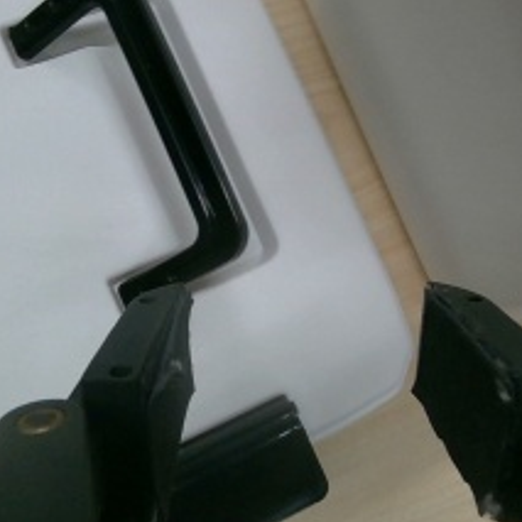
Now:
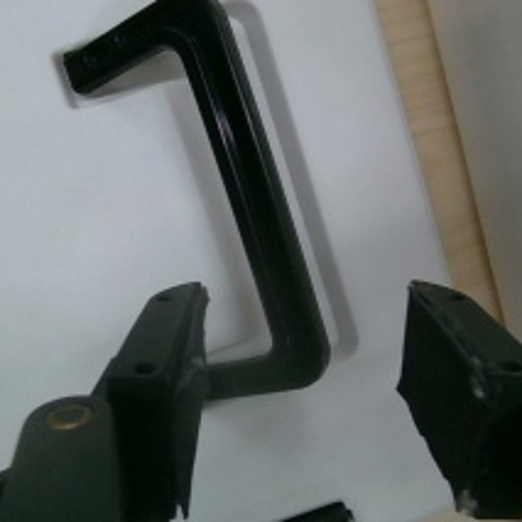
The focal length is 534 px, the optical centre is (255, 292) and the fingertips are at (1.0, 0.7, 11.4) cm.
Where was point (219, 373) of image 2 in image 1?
[155, 270]
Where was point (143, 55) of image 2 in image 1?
[75, 13]
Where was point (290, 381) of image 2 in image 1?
[216, 261]
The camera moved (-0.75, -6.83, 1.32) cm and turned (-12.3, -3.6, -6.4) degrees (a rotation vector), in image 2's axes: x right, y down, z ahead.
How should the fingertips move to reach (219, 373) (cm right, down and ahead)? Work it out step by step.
Match in image 1: (155, 270)
Lens distortion: small
Without the rotation = (155, 270) rotated by (12.3, 3.6, 6.4) degrees = (196, 144)
Disparity in y = 144 - 373 = -229 px
Pixels from centre = 144 - 292 = -148 px
Depth = (focal length · move down - pixels from centre · move ahead) / disparity = (534 · (-6.83) - (-148) · 1.32) / (-229) = (-3647.22 - (-195.36)) / (-229) = -3451.86 / (-229) = 15.1 cm
Right of the camera = (x - centre x) · depth / focal length = (219 - 255) · 15.1 / 534 = -1.0 cm
Down from the camera = (y - centre y) · depth / focal length = (373 - 292) · 15.1 / 534 = 2.3 cm
From the fingertips = (right, down, depth) - fingertips = (-1.0, 2.3, 15.1) - (1.0, 0.7, 11.4) = (-2.0, 1.6, 3.7) cm
Between the fingers? no
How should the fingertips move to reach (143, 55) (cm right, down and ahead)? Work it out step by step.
Match in image 1: (75, 13)
Lens distortion: small
Without the rotation = (75, 13) rotated by (12.3, 3.6, 6.4) degrees = (130, -167)
Disparity in y = -167 - 55 = -222 px
Pixels from centre = -167 - 292 = -459 px
Depth = (focal length · move down - pixels from centre · move ahead) / disparity = (534 · (-6.83) - (-459) · 1.32) / (-222) = (-3647.22 - (-605.88)) / (-222) = -3041.34 / (-222) = 13.7 cm
Right of the camera = (x - centre x) · depth / focal length = (143 - 255) · 13.7 / 534 = -2.9 cm
Down from the camera = (y - centre y) · depth / focal length = (55 - 292) · 13.7 / 534 = -6.1 cm
From the fingertips = (right, down, depth) - fingertips = (-2.9, -6.1, 13.7) - (1.0, 0.7, 11.4) = (-3.9, -6.8, 2.3) cm
Between the fingers? no
